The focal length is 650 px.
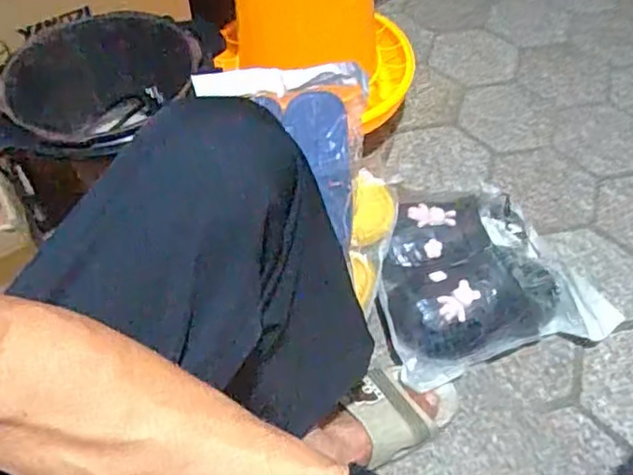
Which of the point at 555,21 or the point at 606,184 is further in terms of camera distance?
the point at 555,21

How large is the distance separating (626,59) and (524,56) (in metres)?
0.200

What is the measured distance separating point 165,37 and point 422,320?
0.511 meters

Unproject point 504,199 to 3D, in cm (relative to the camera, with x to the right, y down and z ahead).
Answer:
(27.1, -5.5, 91.8)

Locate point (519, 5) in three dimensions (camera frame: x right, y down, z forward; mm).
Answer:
(439, -502, 1357)

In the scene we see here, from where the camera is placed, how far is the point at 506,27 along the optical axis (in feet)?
4.282

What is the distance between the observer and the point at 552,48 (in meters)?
1.252

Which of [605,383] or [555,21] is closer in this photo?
[605,383]

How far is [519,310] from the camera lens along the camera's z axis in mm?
783

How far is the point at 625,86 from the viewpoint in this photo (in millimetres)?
1187

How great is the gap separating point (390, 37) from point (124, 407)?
0.901 metres

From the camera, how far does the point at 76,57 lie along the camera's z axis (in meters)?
0.896

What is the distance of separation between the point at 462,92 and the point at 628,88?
1.048 ft

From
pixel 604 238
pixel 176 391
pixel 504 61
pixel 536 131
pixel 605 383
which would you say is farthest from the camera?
pixel 504 61

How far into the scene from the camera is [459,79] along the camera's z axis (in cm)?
120.3

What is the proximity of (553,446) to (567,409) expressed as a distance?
7.9 centimetres

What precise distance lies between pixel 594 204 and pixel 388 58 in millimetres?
413

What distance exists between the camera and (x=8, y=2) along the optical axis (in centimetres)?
85.4

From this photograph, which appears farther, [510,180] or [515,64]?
[515,64]

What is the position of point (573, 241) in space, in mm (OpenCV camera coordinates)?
(394, 6, 974)

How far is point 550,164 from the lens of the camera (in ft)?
3.516

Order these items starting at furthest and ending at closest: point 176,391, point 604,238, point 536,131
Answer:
point 536,131 → point 604,238 → point 176,391

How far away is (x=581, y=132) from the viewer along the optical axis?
1.110 meters
